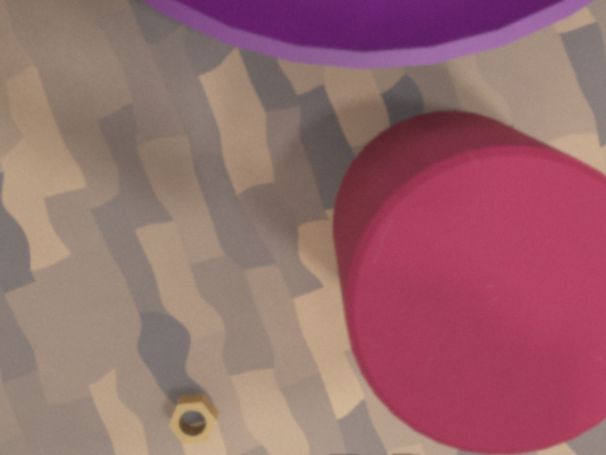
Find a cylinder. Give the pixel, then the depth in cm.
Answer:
(493, 284), 14.0 cm

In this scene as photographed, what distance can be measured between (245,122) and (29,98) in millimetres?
48

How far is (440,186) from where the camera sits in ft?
0.448

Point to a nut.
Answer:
(194, 431)

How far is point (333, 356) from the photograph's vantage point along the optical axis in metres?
0.207

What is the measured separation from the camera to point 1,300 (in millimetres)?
204

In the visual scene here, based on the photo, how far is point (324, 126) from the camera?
0.640ft

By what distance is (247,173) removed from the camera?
0.648 ft

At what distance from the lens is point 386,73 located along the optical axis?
193mm

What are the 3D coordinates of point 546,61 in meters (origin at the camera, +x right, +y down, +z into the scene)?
(0.053, -0.036, 0.192)

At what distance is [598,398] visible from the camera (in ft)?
0.473

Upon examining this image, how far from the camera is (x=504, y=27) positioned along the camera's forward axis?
15.7 cm

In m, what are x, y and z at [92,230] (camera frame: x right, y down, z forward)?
(-0.047, 0.001, 0.200)
